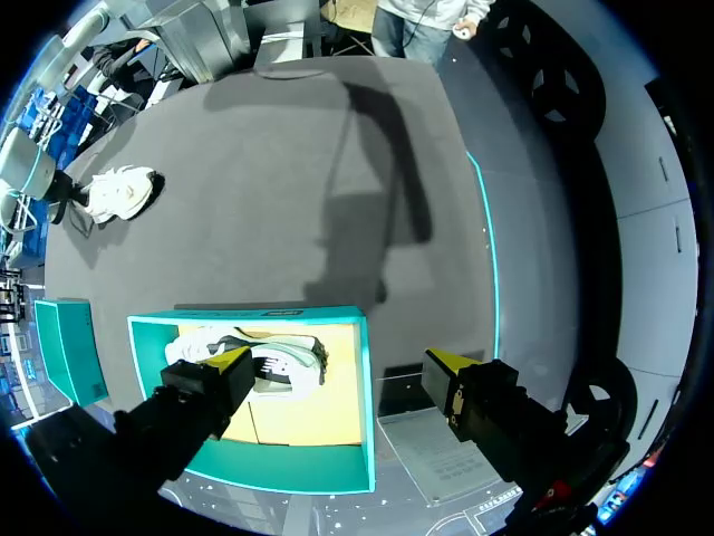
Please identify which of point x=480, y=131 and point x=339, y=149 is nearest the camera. Point x=339, y=149.
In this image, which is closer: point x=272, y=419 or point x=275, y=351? Should be point x=275, y=351.
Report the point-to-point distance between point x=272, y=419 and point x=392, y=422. I get 22.6 centimeters.
